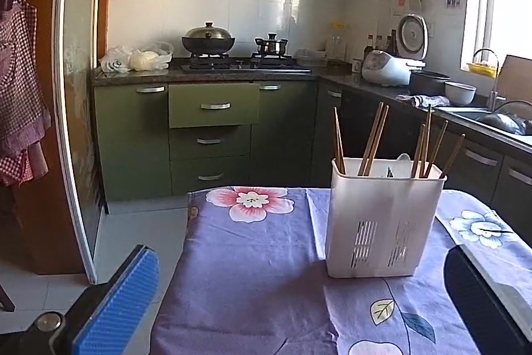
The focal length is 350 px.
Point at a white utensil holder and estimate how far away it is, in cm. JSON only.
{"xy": [380, 217], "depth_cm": 42.2}
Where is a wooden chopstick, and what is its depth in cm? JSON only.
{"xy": [371, 143], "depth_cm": 45.0}
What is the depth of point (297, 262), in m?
0.487
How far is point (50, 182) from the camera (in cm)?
108.7
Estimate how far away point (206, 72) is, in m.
1.785
